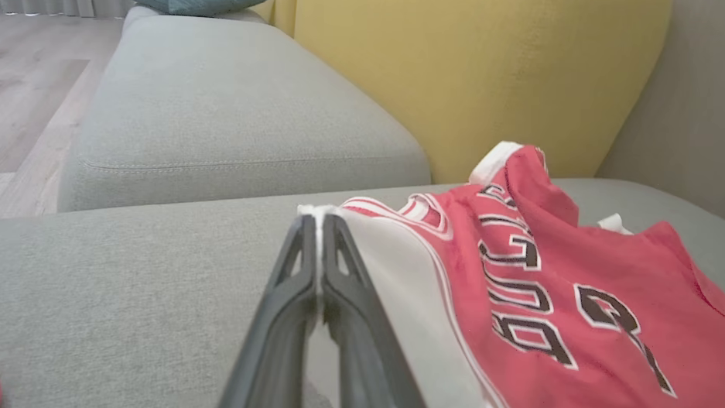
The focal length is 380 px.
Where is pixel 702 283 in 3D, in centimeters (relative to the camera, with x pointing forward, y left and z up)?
(33.0, -27.5, -6.5)

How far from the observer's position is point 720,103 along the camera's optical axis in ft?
1.990

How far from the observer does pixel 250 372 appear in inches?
2.33

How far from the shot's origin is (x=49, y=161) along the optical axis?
977mm

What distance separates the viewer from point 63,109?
4.141 ft

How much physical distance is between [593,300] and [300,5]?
1372 millimetres

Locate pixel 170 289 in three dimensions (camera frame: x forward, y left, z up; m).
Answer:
(0.241, 0.128, -0.058)

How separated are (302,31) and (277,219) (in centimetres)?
118.5

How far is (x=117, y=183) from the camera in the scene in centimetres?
43.5

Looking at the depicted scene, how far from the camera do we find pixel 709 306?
307 millimetres

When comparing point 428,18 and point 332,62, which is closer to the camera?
point 428,18

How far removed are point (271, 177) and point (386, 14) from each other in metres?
0.518

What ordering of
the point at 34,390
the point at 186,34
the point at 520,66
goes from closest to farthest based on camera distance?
the point at 34,390 → the point at 520,66 → the point at 186,34

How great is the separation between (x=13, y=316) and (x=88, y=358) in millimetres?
63

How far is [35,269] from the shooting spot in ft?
0.772

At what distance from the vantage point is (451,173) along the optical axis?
0.679 m

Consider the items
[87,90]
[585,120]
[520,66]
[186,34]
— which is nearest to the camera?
[520,66]

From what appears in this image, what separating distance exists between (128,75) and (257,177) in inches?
15.26

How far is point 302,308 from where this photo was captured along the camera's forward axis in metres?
0.075

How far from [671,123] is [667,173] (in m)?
0.084

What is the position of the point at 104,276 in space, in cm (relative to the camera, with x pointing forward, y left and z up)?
(24.0, 17.6, -5.0)

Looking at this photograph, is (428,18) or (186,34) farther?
(186,34)

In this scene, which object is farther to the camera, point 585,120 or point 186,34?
point 186,34
